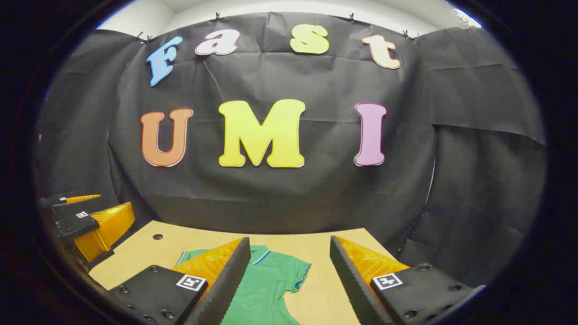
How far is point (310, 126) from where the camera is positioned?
2.288ft

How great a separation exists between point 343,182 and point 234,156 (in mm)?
480

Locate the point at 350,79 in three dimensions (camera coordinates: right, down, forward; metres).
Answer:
(0.289, -0.447, 0.698)

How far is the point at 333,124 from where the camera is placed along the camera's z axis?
2.301 feet

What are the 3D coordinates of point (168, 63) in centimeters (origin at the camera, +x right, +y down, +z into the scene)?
(-65.3, -62.1, 60.5)

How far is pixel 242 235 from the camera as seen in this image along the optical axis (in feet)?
2.298

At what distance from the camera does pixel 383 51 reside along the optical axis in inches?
26.56

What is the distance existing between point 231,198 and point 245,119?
0.382m

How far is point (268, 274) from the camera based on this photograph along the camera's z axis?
1.463ft

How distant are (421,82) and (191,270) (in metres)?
1.199

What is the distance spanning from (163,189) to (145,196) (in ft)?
0.496

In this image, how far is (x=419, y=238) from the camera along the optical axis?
0.733 m

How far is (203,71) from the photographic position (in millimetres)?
644

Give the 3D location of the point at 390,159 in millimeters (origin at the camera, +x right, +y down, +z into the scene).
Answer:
(484, -21, 728)

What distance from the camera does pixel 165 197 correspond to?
0.656 m

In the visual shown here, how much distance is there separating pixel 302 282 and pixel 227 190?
1.654ft

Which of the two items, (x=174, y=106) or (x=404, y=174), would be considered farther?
(x=404, y=174)

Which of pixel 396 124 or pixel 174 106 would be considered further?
pixel 396 124

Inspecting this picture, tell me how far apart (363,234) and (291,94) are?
0.801 metres

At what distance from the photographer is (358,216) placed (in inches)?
30.25

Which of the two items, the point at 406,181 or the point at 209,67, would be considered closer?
the point at 209,67
